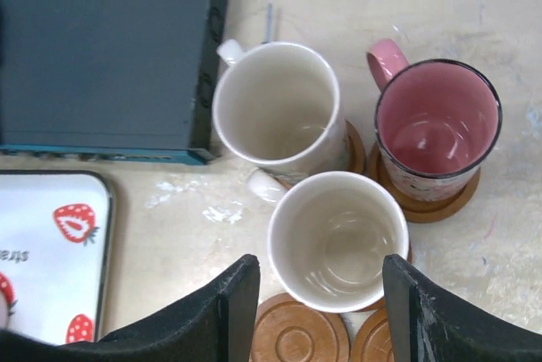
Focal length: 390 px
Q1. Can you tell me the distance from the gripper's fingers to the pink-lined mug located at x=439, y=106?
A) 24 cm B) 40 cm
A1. A) 24 cm

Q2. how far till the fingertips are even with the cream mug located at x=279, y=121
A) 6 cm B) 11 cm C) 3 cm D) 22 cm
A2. D) 22 cm

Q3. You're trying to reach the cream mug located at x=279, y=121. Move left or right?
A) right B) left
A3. B) left

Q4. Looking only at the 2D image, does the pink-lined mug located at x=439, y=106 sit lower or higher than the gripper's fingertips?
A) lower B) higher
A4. B) higher

